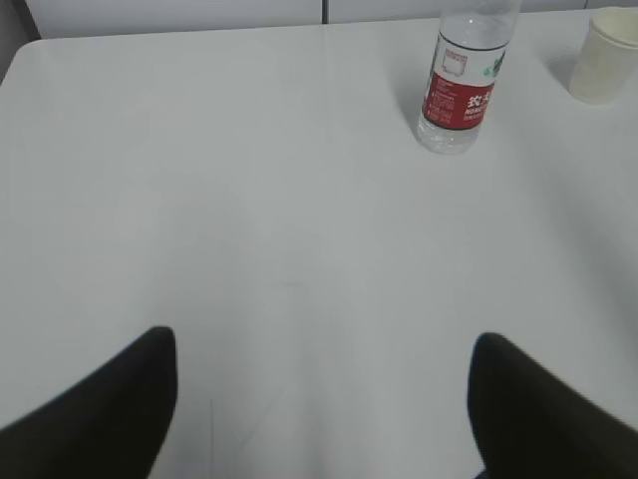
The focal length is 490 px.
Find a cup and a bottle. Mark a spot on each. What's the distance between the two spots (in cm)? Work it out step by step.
Cup: at (608, 60), depth ≈ 50.0 cm
Bottle: at (477, 27), depth ≈ 38.3 cm
Gap across the image ≈ 17.1 cm
Depth gap = 50.0 - 38.3 = 11.7 cm
Straight-line distance = √(gap across the image² + depth gap²) = √(17.1² + 11.7²) = 20.7 cm
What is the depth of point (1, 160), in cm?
46.6
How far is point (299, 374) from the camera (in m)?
0.334
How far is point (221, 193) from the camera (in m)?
0.443
